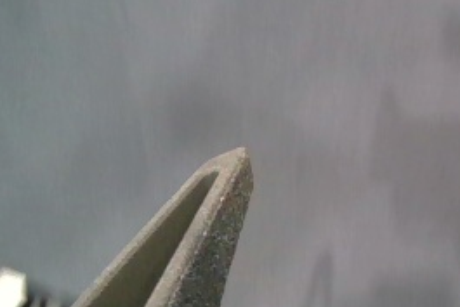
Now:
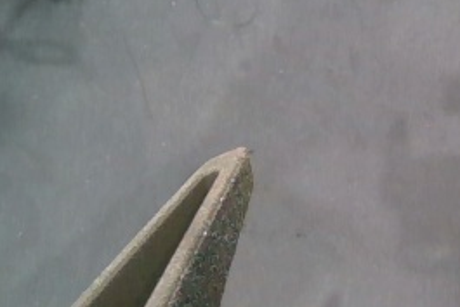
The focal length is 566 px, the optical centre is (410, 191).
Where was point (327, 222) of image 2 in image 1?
[326, 163]
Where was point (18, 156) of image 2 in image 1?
out of view
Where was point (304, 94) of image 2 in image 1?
[304, 21]
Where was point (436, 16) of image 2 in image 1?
out of view
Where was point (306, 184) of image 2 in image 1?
[304, 121]
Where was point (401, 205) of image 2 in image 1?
[407, 147]
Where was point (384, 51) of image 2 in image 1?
out of view
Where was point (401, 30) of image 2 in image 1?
out of view
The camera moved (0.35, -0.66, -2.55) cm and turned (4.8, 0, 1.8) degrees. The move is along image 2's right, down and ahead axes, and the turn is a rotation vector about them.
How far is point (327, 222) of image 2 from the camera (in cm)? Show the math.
Match in image 1: (326, 163)
Lens distortion: small
Corrected for the turn = (326, 163) rotated by (-4.8, 0, -1.8) degrees = (326, 213)
Disparity in y = 213 − 222 = -9 px, too small to triangulate
Depth ≈ 33.3 cm
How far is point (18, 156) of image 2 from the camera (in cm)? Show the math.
Match in image 1: out of view, so can't triangulate
Depth ≈ 34.0 cm
